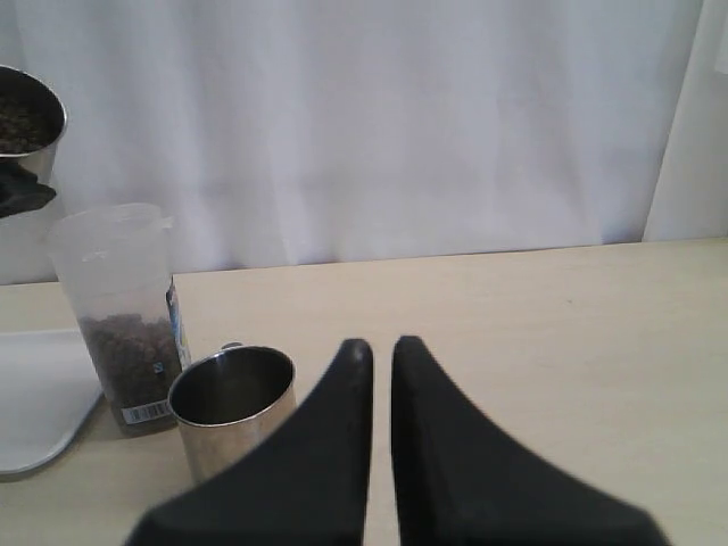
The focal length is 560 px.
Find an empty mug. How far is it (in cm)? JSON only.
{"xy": [233, 403], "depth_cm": 42.3}
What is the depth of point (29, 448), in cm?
45.1
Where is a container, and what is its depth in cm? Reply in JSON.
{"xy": [120, 308], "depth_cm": 40.9}
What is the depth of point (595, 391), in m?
0.461
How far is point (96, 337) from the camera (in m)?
0.417
